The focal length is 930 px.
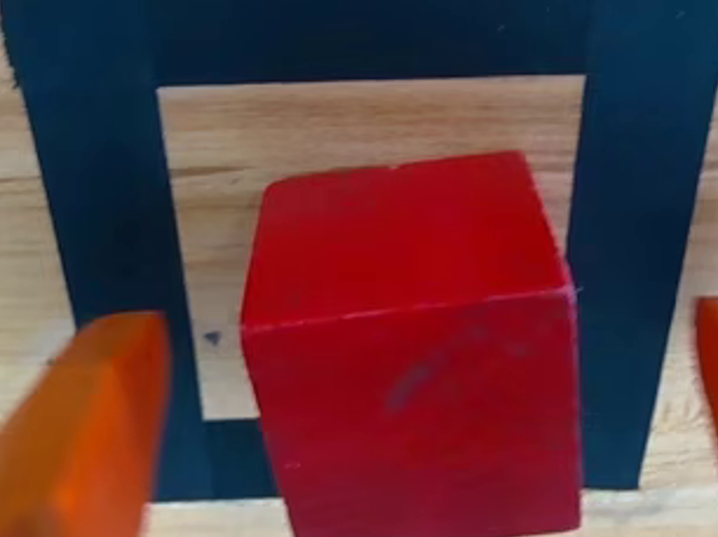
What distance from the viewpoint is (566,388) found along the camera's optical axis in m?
0.110

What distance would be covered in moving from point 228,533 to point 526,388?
94 millimetres

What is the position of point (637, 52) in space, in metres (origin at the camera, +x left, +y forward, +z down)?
(-0.040, 0.133, -0.031)

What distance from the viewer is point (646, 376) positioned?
0.532ft

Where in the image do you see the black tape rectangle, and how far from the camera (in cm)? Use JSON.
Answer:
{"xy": [367, 5], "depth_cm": 12.9}

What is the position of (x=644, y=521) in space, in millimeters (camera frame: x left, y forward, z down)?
(-56, 180, 50)

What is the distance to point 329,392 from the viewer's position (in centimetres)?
10.9

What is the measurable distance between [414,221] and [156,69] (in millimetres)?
45

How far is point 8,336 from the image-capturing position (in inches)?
6.21

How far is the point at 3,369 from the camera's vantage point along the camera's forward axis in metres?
0.161

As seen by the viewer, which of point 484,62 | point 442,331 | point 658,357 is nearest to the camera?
point 442,331

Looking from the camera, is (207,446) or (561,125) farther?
(207,446)

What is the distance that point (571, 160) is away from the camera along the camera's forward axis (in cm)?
14.1

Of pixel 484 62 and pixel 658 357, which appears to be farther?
pixel 658 357

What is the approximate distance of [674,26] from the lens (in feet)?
0.429

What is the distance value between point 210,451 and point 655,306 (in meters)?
0.084

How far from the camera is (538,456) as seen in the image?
0.375 ft

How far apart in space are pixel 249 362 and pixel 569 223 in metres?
0.063
